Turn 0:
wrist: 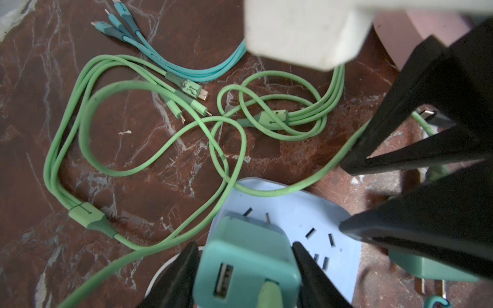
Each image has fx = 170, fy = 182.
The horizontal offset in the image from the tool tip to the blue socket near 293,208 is 33 mm right.
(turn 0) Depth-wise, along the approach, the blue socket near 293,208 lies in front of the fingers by 23 mm.
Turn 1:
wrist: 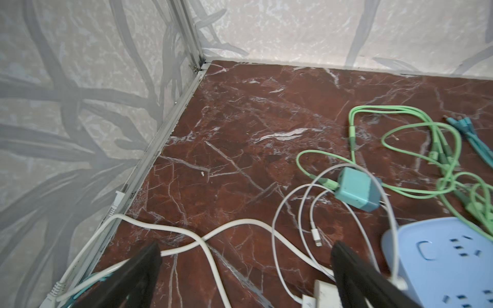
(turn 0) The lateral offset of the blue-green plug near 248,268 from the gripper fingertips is 2 mm right.
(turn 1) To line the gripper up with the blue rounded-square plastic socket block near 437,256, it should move 201 mm right and 80 mm down.
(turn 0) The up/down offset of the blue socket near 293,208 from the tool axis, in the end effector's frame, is 8 mm up.
